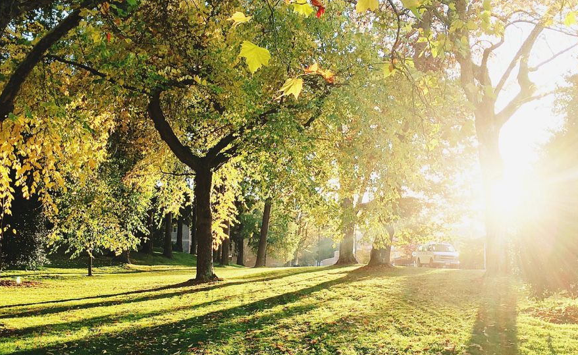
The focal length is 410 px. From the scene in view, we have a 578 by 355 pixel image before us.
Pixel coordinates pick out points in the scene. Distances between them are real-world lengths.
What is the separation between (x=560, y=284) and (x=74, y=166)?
37.5 feet

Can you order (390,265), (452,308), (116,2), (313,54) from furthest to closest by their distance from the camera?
1. (390,265)
2. (313,54)
3. (452,308)
4. (116,2)

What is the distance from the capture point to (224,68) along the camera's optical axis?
12.1 meters

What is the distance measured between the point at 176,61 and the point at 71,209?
9472mm

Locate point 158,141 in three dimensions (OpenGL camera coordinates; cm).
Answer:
(-574, 156, -1763)

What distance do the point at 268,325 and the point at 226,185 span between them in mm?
10278

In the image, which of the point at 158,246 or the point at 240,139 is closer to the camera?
the point at 240,139

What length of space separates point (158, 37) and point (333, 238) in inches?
458

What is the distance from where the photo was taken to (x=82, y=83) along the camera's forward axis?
1177cm

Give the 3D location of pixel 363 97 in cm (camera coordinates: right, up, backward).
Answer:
(195, 212, -1099)

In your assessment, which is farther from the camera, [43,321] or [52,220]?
[52,220]

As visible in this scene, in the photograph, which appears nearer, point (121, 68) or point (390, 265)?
point (121, 68)

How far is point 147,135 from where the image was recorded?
17780mm

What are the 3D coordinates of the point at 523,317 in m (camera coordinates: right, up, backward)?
(5.33, -3.20, -9.59)

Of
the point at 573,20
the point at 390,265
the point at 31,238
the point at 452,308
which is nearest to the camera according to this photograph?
the point at 573,20

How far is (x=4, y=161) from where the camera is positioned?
27.1 feet

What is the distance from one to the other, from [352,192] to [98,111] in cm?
875

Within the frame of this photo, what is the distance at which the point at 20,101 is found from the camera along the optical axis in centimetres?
835

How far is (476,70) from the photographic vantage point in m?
14.9

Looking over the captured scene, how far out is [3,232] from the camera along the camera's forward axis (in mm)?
15077

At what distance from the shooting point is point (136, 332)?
8529 millimetres

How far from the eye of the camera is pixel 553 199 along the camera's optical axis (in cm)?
854

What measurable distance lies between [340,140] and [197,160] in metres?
5.81
